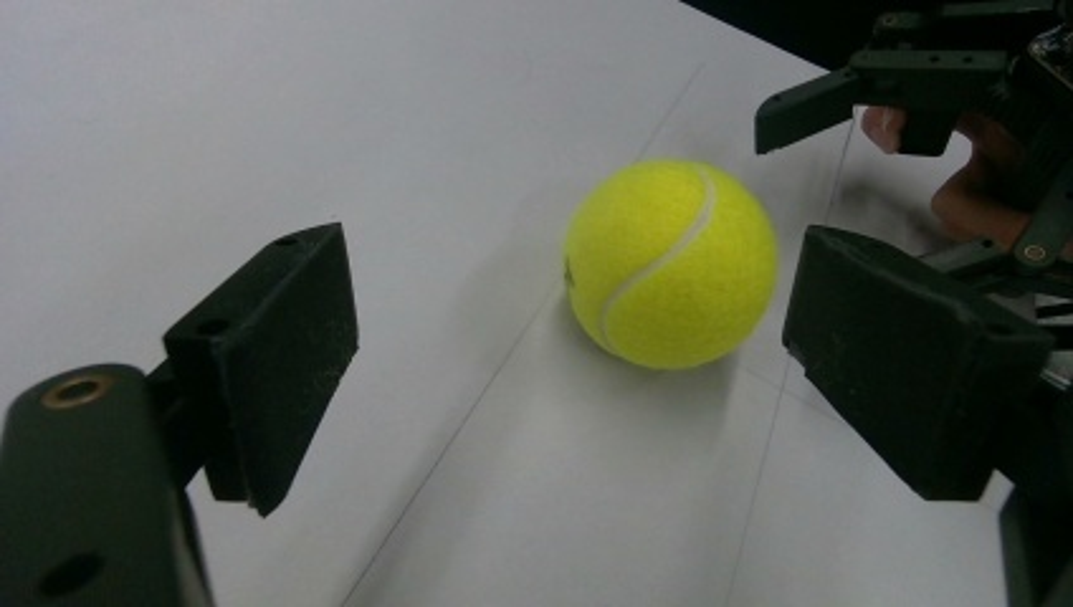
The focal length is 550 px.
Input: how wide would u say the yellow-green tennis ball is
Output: 2.4 inches.
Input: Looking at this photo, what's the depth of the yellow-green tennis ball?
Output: 5.8 inches.
